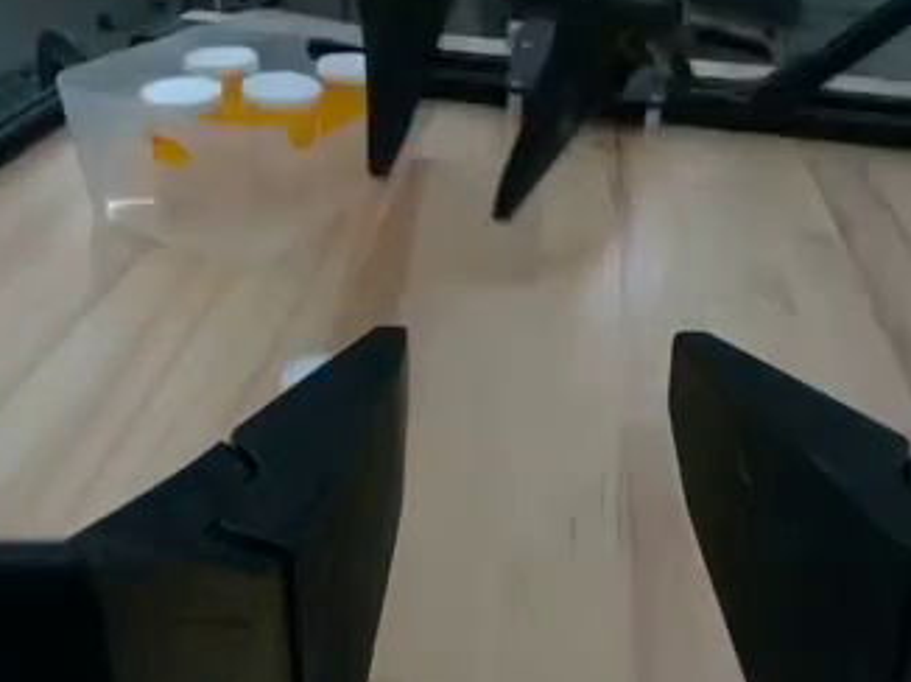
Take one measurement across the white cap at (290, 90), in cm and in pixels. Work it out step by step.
Physical span ~ 4.4 cm
Edges: (241, 90), (319, 90)
Apparent span = 319 - 241 = 78 px
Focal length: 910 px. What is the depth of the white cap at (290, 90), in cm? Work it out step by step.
Distance = focal length * physical span / apparent span = 910 * 4.4 / 78 = 51.3 cm
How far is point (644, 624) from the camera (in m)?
0.297
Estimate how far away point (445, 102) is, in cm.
72.2
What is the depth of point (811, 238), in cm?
55.6
